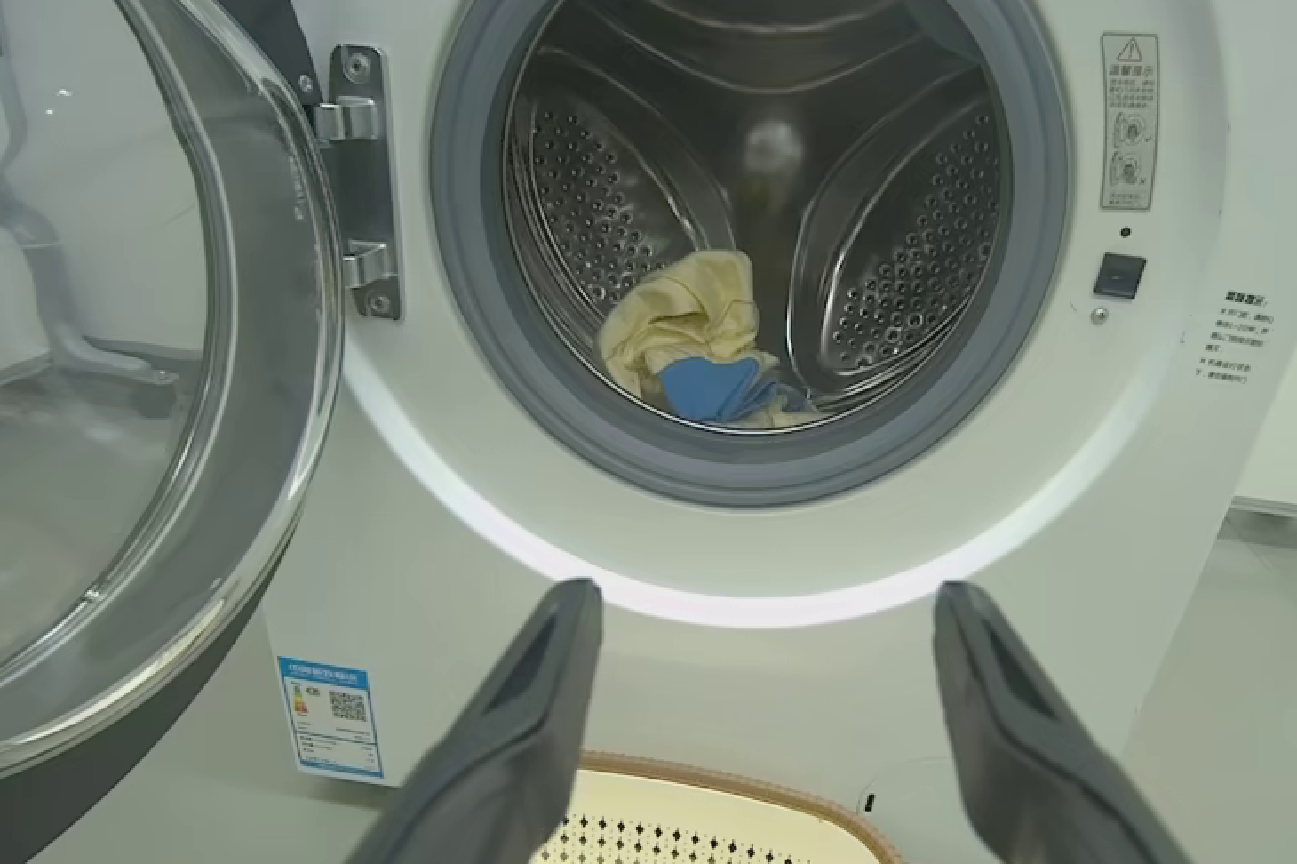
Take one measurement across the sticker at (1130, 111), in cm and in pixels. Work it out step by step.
True span ≈ 7.7 cm
Edges: (1129, 208), (1131, 34)
Span in the image = √((1131 - 1129)² + (208 - 34)²) = 174 px
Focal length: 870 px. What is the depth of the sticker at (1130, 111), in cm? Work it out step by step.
Depth = focal length · true span / span in the image = 870 · 7.7 / 174 = 38.5 cm
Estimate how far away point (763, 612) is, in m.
0.54
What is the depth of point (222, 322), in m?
0.34
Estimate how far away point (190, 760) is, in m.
0.67
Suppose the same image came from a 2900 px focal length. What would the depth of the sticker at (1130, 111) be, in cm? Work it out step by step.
Depth = focal length · true span / span in the image = 2900 · 7.7 / 174 = 128.3 cm
